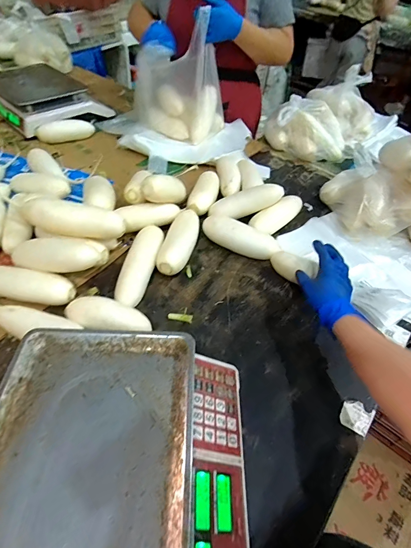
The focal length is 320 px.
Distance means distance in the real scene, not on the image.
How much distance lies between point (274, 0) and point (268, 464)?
3.973ft

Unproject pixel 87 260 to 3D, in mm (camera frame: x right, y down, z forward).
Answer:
(-215, -24, 589)

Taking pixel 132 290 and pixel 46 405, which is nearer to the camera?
pixel 46 405

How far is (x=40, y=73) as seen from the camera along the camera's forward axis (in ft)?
3.63

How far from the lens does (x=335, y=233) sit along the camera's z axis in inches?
30.68

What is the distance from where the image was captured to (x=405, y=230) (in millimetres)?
793

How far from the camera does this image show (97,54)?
1.83m

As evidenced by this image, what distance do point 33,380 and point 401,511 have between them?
4.350 feet

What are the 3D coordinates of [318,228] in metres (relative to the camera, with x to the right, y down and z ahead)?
(0.278, -0.111, 0.793)

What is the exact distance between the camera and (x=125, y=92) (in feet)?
4.30

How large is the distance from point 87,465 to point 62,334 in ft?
0.59

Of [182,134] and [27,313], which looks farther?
[182,134]

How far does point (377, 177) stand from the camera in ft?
2.62

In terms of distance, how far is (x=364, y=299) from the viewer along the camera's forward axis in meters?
0.63

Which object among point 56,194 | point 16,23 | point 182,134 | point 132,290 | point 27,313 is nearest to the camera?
point 27,313

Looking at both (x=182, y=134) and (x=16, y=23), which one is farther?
(x=16, y=23)

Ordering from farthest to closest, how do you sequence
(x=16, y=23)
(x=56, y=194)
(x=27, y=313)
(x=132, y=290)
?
1. (x=16, y=23)
2. (x=56, y=194)
3. (x=132, y=290)
4. (x=27, y=313)

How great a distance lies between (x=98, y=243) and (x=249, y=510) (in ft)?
1.65

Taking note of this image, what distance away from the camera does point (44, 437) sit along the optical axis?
1.265ft

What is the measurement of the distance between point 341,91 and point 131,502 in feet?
4.18

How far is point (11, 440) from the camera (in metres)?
0.38

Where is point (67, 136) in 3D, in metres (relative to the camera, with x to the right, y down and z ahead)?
(-0.424, -0.424, 0.995)

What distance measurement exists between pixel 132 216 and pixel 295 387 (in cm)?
47.0
